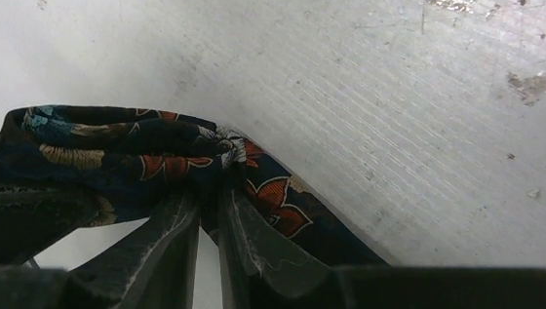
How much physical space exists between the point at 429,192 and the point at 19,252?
4.50 inches

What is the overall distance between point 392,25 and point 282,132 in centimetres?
4.7

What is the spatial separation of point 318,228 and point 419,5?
0.070 meters

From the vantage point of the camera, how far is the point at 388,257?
13.0 centimetres

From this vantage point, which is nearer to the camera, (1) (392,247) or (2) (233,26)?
(1) (392,247)

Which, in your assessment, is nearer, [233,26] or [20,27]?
[233,26]

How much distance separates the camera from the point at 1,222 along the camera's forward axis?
0.327 ft

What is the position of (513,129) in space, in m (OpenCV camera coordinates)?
(0.058, -0.006, 0.111)

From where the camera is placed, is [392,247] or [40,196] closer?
[40,196]

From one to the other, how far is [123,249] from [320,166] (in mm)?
71

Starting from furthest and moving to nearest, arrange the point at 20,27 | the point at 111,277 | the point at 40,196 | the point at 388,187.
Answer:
the point at 20,27 → the point at 388,187 → the point at 40,196 → the point at 111,277

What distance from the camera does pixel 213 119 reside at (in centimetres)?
16.0

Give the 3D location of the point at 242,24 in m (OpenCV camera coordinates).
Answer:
(-0.011, -0.046, 0.149)

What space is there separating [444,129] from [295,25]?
0.055 meters

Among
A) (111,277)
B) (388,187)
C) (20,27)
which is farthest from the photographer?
(20,27)

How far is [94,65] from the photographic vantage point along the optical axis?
196mm

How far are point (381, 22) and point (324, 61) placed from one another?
0.066 ft

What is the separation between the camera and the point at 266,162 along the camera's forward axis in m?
0.145

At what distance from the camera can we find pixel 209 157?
0.138 meters

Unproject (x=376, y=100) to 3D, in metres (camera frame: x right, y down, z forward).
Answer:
(0.030, -0.016, 0.127)

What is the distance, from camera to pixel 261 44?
145 mm

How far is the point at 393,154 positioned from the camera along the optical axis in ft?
0.414

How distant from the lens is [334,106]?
0.440 ft
